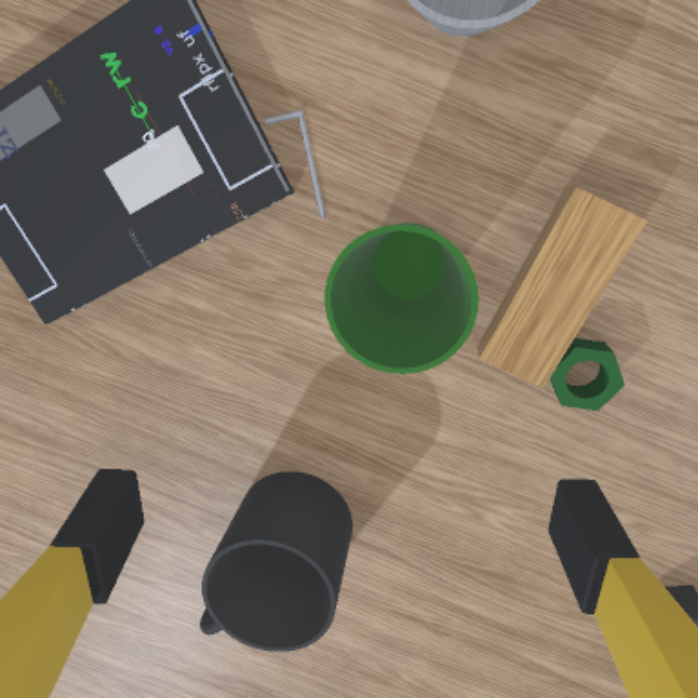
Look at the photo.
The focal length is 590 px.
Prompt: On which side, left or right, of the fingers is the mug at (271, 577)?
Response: left

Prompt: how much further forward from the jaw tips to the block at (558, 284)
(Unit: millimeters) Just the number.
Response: 226

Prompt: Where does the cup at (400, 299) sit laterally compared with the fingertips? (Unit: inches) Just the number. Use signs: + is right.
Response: 1.2

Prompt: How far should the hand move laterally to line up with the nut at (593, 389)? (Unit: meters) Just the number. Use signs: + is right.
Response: 0.149

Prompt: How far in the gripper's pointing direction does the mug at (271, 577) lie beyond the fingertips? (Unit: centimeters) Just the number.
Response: 22.8

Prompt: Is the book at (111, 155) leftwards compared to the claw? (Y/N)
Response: Y

